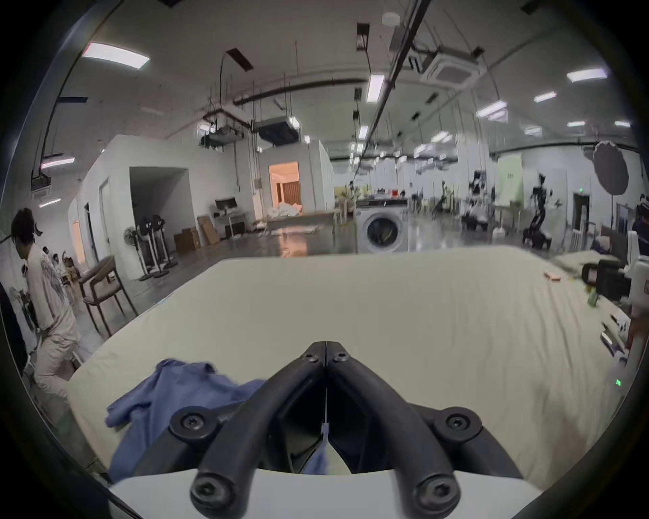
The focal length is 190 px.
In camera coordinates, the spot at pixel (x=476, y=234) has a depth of 352.0 centimetres.
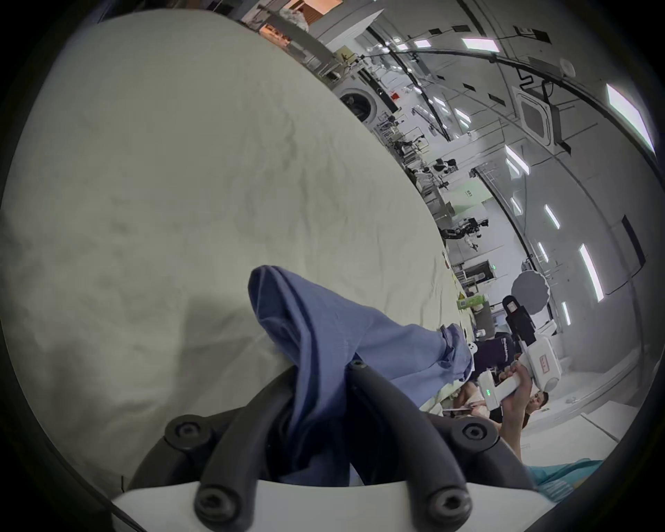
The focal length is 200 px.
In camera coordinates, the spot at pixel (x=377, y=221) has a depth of 47.3 centimetres.
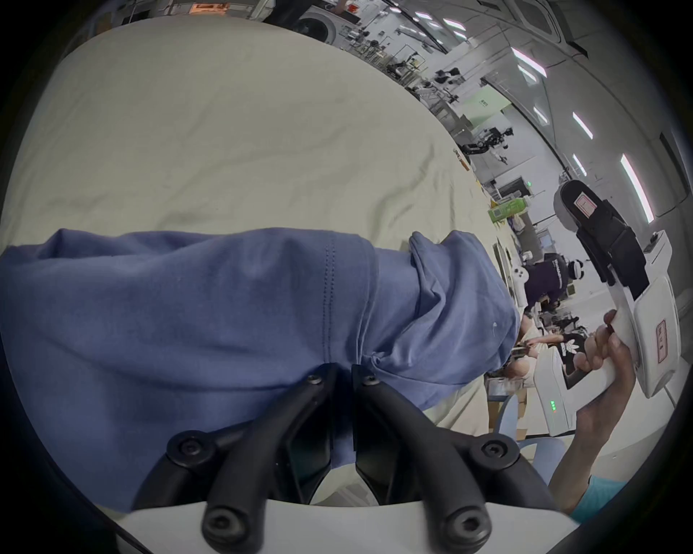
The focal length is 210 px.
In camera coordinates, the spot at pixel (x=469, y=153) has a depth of 309.5 centimetres.
